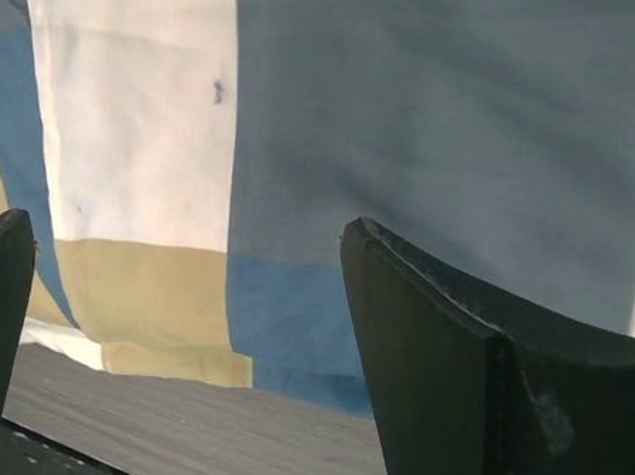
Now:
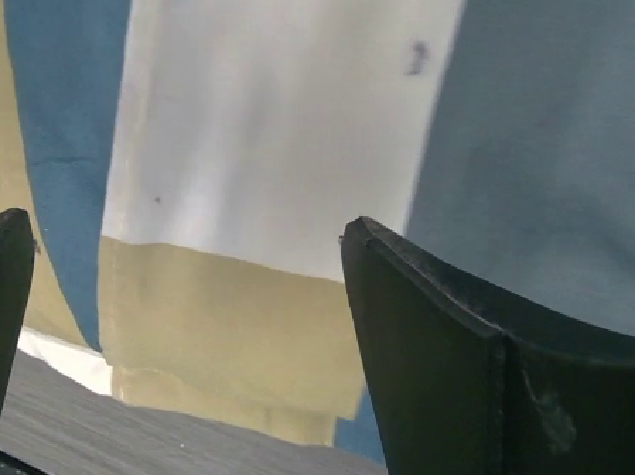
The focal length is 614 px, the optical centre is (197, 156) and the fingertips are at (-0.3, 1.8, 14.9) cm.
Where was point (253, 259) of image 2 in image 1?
[146, 240]
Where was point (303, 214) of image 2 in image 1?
[170, 205]
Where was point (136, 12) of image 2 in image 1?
[40, 94]
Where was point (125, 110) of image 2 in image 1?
[48, 155]
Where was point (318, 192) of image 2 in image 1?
[177, 189]
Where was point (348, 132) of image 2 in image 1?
[186, 146]
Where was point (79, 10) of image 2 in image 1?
[16, 99]
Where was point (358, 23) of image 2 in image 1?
[176, 77]
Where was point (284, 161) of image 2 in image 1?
[151, 172]
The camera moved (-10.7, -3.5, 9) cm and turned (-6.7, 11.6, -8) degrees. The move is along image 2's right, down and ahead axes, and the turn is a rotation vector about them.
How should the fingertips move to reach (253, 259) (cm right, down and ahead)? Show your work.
Match in image 1: (146, 240)
Lens distortion: small
With the camera's turn undone = (146, 240) rotated by (6.7, -11.6, 8) degrees = (11, 153)
Shift in x = 11 - 253 = -242 px
Pixels from centre = 11 - 197 = -186 px
Depth = (focal length × move right - pixels from centre × move ahead) / shift = (614 × (-10.7) - (-186) × 9) / (-242) = (-6569.8 - (-1674)) / (-242) = -4895.8 / (-242) = 20.2 cm
Right of the camera = (x - centre x) × depth / focal length = (253 - 197) × 20.2 / 614 = 1.8 cm
Down from the camera = (y - centre y) × depth / focal length = (259 - 156) × 20.2 / 614 = 3.4 cm
Offset = (right, down, depth) - fingertips = (1.8, 3.4, 20.2) - (-0.3, 1.8, 14.9) = (2.1, 1.6, 5.3) cm
Between the fingers? no
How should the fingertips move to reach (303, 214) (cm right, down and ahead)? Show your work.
Match in image 1: (170, 205)
Lens distortion: small
With the camera's turn undone = (170, 205) rotated by (6.7, -11.6, 8) degrees = (41, 120)
Shift in x = 41 - 303 = -262 px
Pixels from centre = 41 - 197 = -156 px
Depth = (focal length × move right - pixels from centre × move ahead) / shift = (614 × (-10.7) - (-156) × 9) / (-262) = (-6569.8 - (-1404)) / (-262) = -5165.8 / (-262) = 19.7 cm
Right of the camera = (x - centre x) × depth / focal length = (303 - 197) × 19.7 / 614 = 3.4 cm
Down from the camera = (y - centre y) × depth / focal length = (214 - 156) × 19.7 / 614 = 1.9 cm
Offset = (right, down, depth) - fingertips = (3.4, 1.9, 19.7) - (-0.3, 1.8, 14.9) = (3.7, 0.1, 4.8) cm
Between the fingers? no
